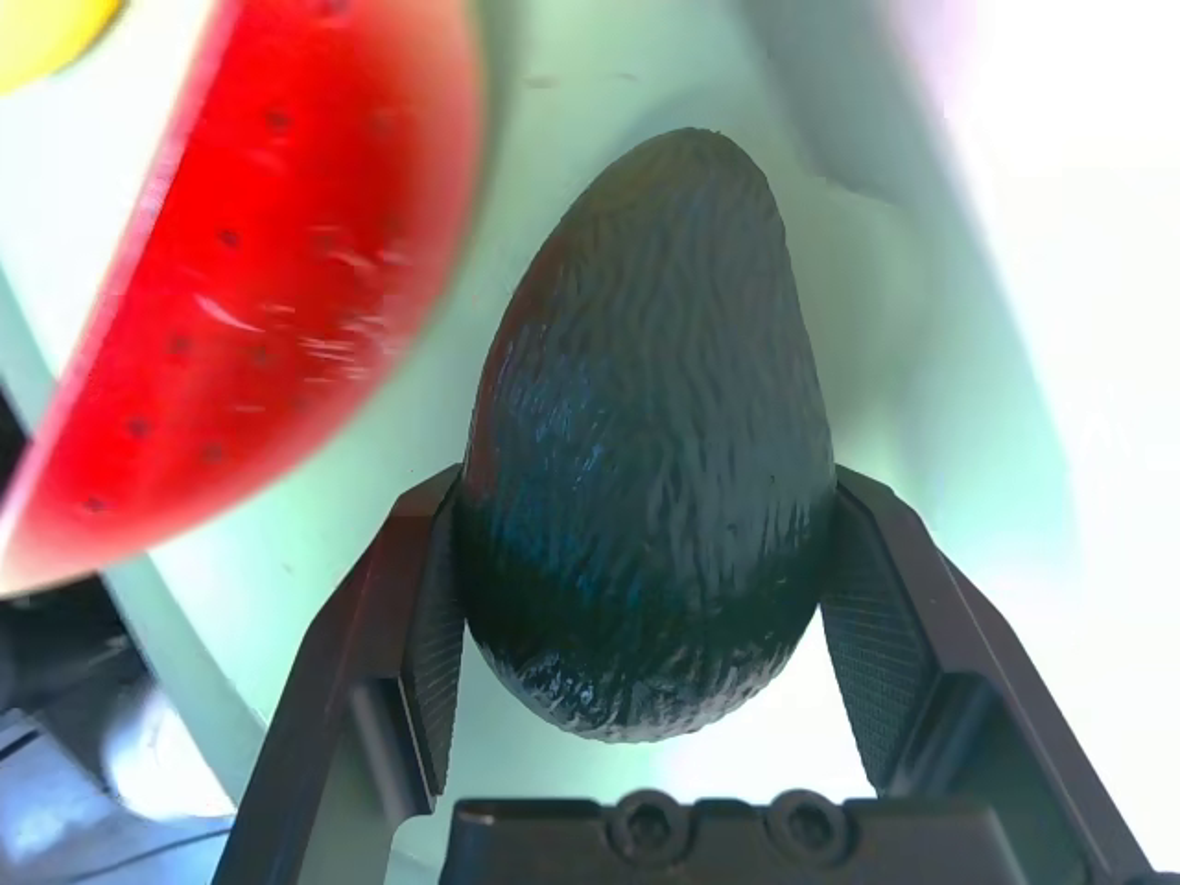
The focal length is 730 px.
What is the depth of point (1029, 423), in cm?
12.3
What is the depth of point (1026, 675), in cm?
7.5
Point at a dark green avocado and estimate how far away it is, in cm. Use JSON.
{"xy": [646, 496], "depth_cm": 8.6}
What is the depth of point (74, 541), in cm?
13.4
